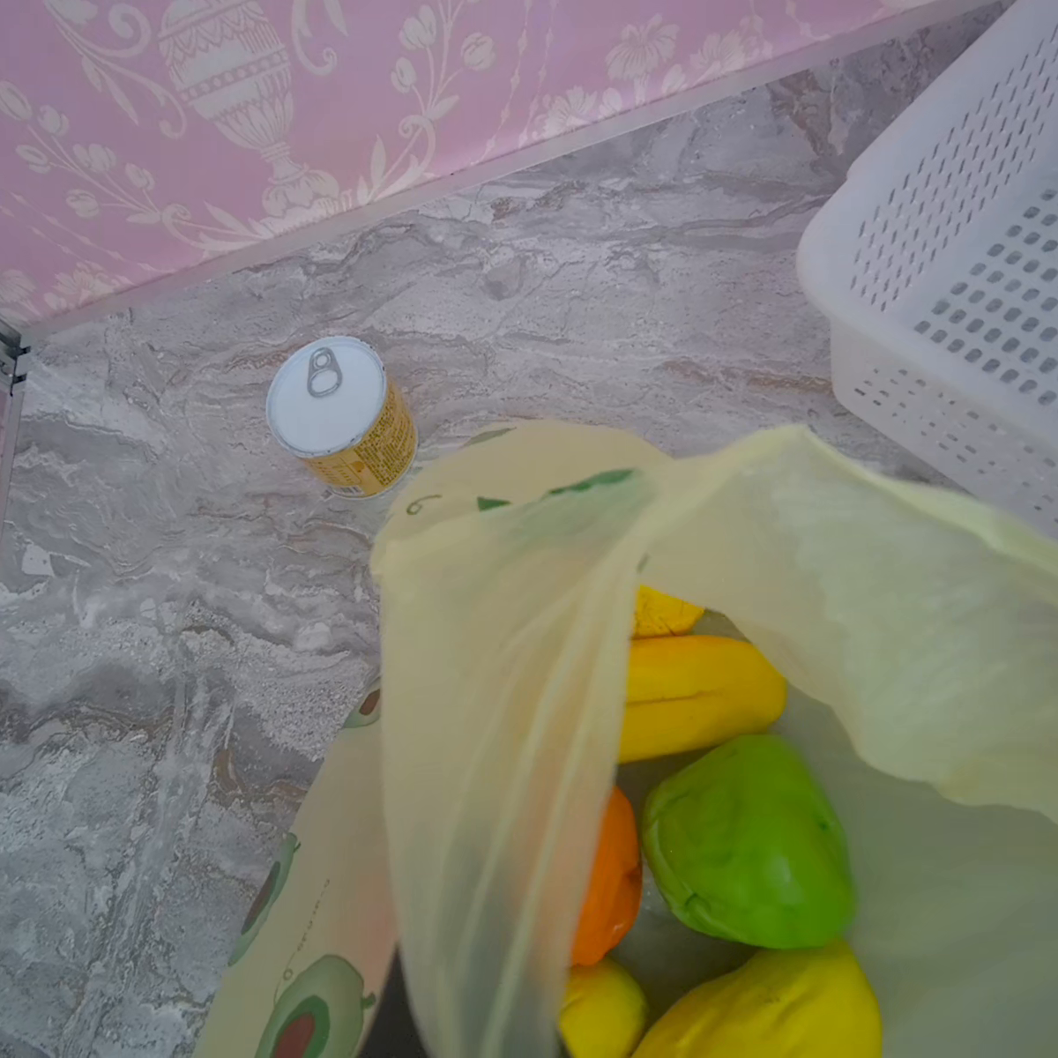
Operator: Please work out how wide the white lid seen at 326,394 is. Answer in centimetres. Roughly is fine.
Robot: 7 centimeters.
